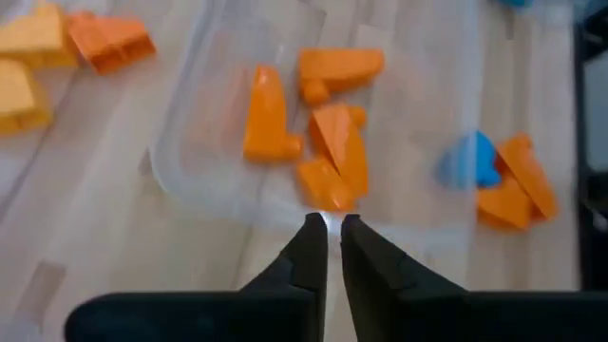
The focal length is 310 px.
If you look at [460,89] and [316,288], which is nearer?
[316,288]

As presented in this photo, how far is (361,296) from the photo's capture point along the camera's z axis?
0.255 ft

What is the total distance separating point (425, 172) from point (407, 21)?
0.209 metres

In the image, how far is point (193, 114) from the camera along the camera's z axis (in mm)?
322

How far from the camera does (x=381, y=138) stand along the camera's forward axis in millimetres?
353

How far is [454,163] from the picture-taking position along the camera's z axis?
360mm

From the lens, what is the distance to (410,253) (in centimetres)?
32.3

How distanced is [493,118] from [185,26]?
0.390 meters

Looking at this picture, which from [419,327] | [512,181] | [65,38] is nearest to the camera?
[419,327]

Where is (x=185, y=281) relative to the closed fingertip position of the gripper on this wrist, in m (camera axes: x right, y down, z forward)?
(-0.120, 0.079, 0.169)

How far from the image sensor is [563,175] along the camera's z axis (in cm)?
38.4

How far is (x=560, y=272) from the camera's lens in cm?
34.7

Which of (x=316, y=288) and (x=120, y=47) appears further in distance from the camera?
(x=120, y=47)

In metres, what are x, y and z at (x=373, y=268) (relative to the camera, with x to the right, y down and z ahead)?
(0.015, 0.021, 0.068)

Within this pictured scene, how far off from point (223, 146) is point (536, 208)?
1.127 feet

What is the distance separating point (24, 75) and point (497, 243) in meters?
0.501

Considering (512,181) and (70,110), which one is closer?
(70,110)

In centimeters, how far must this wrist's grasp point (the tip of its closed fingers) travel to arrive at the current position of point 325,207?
17.3

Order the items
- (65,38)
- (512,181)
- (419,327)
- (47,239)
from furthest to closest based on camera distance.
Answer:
1. (512,181)
2. (65,38)
3. (47,239)
4. (419,327)

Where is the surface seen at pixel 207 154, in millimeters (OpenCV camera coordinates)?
(-101, -20, 313)

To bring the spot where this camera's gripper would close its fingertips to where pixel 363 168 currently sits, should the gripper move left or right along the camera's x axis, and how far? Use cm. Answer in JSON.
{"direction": "right", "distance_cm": 4.5}

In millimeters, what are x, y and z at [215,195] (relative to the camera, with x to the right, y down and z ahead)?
(-90, 21, 304)

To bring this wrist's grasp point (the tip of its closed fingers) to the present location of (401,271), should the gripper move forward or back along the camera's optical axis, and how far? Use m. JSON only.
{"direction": "back", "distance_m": 0.044}

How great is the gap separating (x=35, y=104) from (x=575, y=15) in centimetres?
70.3

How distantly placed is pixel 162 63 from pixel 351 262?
0.331m

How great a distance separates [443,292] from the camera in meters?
0.057

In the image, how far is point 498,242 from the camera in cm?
34.4
